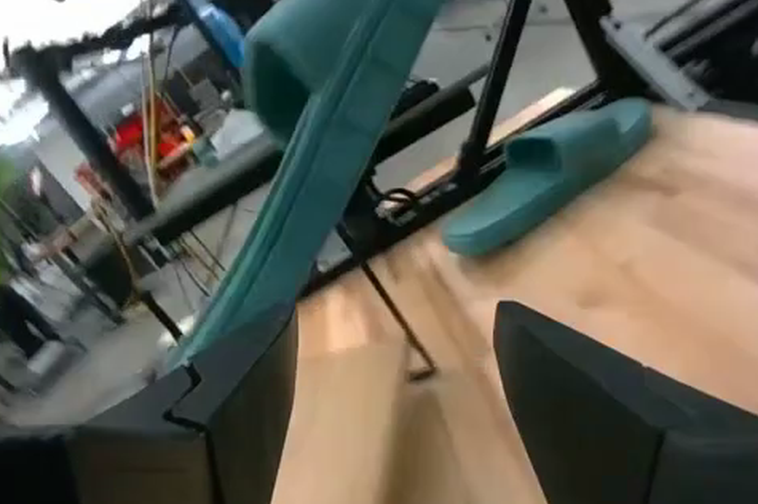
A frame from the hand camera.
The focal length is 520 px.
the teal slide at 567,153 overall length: 26.2 centimetres
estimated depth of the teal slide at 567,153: 50.5 centimetres
